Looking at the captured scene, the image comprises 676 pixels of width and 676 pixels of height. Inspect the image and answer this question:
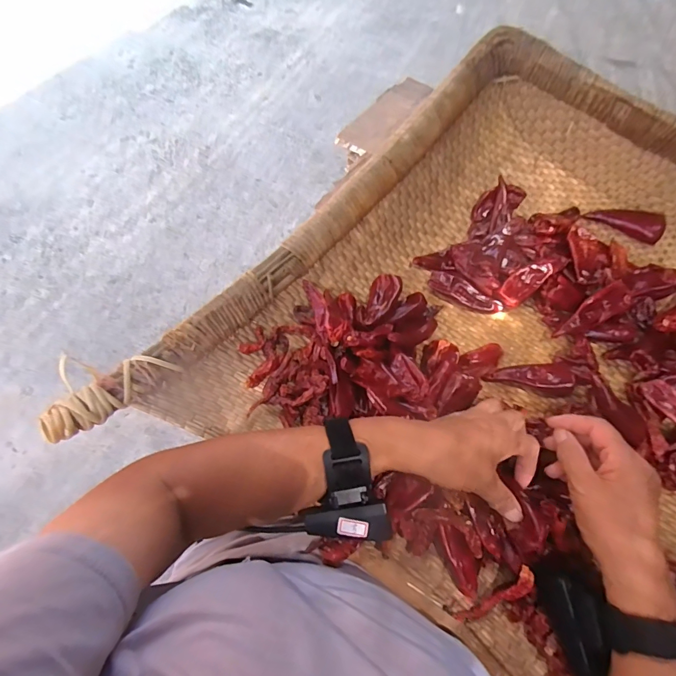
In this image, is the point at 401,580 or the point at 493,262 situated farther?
the point at 493,262

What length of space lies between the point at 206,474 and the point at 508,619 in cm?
28.2

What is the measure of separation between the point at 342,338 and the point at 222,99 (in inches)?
53.63

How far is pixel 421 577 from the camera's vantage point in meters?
0.351

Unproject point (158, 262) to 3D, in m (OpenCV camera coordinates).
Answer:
(-0.473, -0.200, 1.065)

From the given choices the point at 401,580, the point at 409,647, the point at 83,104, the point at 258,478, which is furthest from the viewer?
the point at 83,104

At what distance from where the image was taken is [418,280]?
52.0 cm

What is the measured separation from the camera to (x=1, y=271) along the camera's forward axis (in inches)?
39.40

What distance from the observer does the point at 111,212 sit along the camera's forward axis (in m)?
1.128

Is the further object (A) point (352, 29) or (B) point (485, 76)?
(A) point (352, 29)

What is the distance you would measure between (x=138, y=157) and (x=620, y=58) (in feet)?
6.468

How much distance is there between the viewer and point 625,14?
1866 millimetres

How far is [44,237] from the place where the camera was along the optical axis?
1064 millimetres

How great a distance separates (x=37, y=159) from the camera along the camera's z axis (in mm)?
1183

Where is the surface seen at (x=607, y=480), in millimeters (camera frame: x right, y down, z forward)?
(218, 115, 325)

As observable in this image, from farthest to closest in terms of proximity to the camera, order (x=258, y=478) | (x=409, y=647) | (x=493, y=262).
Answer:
(x=493, y=262)
(x=258, y=478)
(x=409, y=647)

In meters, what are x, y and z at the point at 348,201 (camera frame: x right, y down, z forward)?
(0.012, -0.158, 0.466)

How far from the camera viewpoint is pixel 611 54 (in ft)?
5.646

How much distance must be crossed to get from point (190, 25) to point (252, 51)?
314 millimetres

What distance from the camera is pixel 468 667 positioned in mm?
275

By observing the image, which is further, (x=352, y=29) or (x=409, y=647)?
(x=352, y=29)

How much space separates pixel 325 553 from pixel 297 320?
237mm

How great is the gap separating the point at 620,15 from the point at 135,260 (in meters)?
2.380
